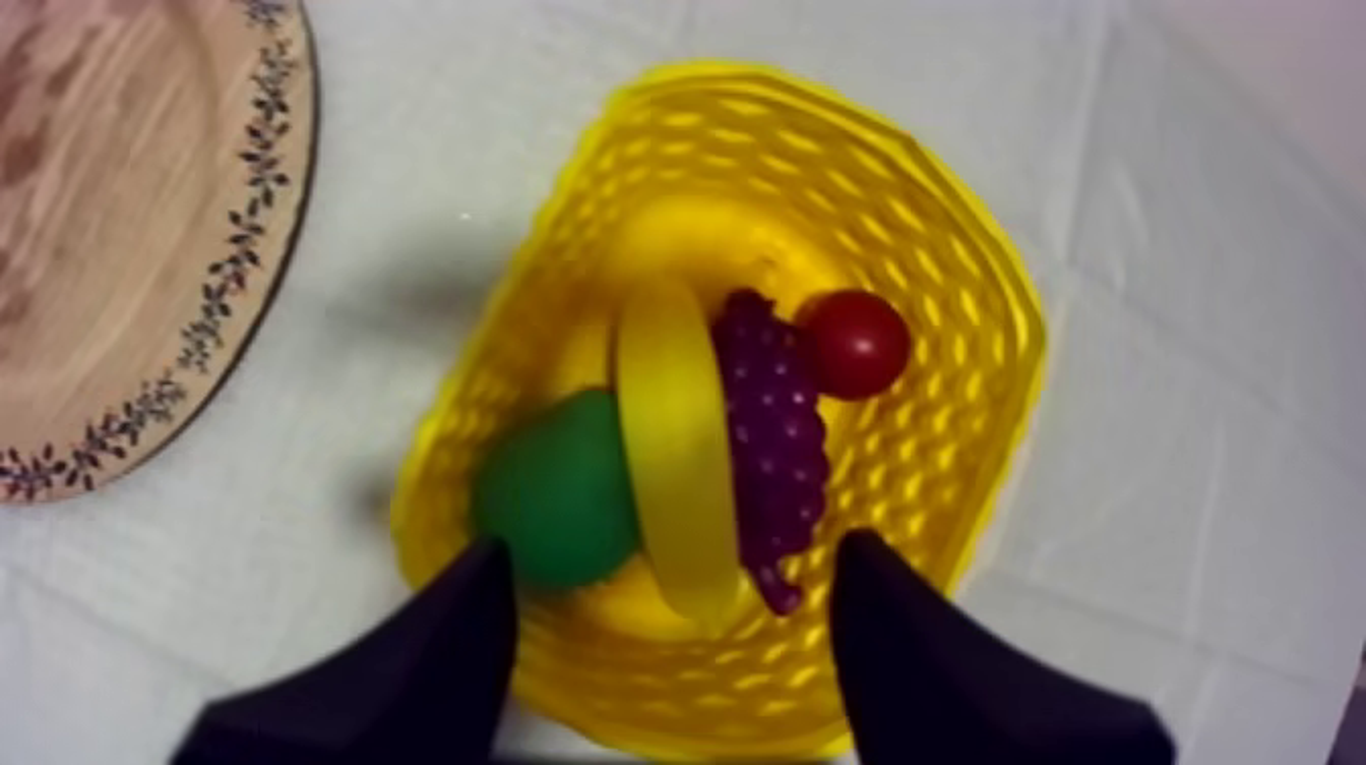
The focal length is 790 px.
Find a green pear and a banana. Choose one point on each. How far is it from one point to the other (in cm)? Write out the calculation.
Green pear: at (555, 489), depth ≈ 26.0 cm
Banana: at (677, 442), depth ≈ 26.0 cm
Offset in the image plane ≈ 4.4 cm
Depth offset = 26.0 - 26.0 = 0.0 cm
Straight-line distance = √(offset in the image plane² + depth offset²) = √(4.4² + 0.0²) = 4.4 cm
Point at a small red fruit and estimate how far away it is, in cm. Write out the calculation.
Position in the image: (854, 342)
Opposite edges: (836, 292), (875, 395)
Size in the image = √((875 - 836)² + (395 - 292)²) = 110 px
Actual size ≈ 4.4 cm
Distance from the camera = focal length · actual size / size in the image = 790 · 4.4 / 110 = 31.6 cm
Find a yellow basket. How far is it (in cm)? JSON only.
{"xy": [958, 245], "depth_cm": 27.9}
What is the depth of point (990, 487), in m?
0.261
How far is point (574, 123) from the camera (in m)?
0.321
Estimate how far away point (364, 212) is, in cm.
30.0
